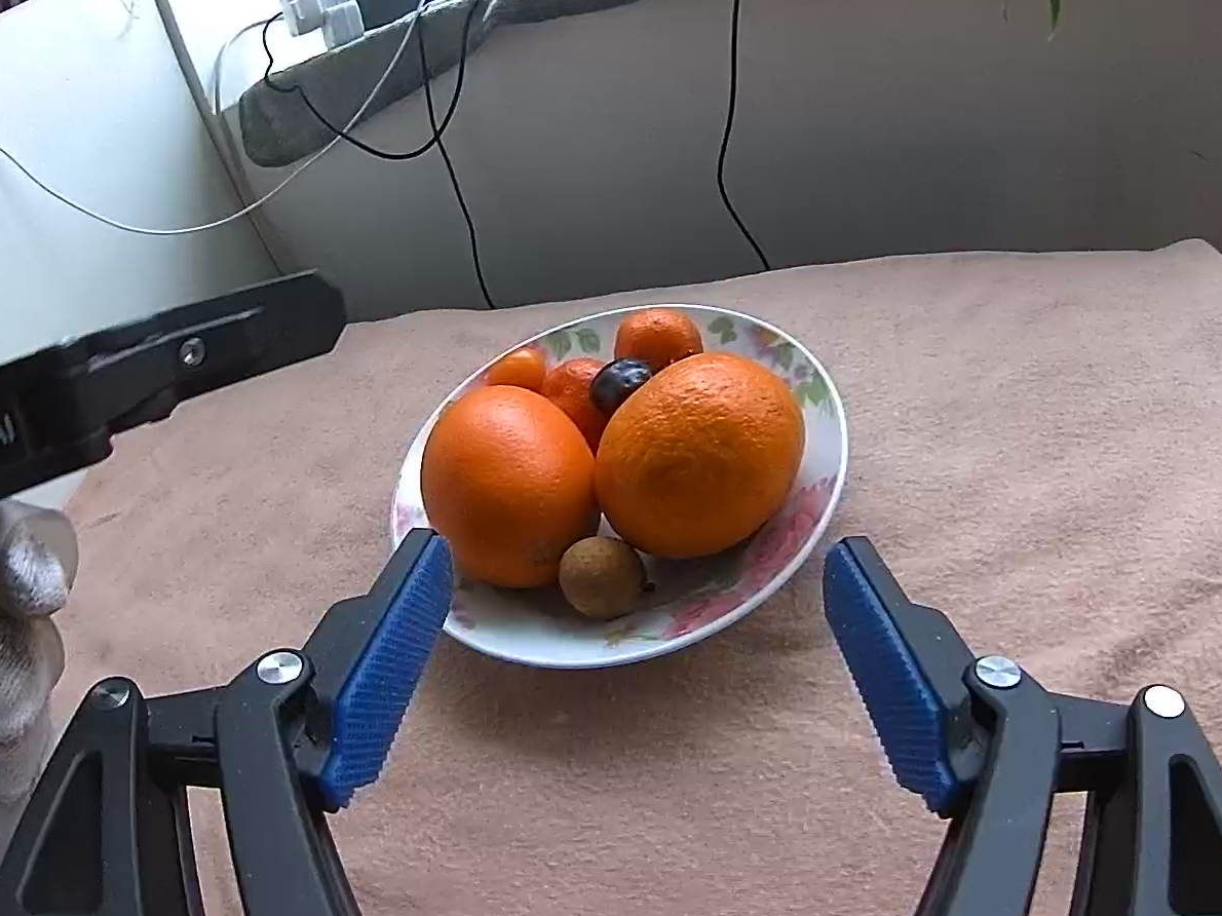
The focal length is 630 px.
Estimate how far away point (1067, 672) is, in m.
0.146
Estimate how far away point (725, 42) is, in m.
0.401
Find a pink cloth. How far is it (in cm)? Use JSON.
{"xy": [677, 859], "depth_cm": 14.0}
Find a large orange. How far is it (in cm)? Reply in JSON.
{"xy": [699, 455], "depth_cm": 17.5}
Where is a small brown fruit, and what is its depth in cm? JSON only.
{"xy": [603, 571], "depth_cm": 18.9}
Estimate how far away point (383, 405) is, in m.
0.352
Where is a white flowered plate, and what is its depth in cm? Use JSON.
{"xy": [693, 599], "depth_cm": 19.1}
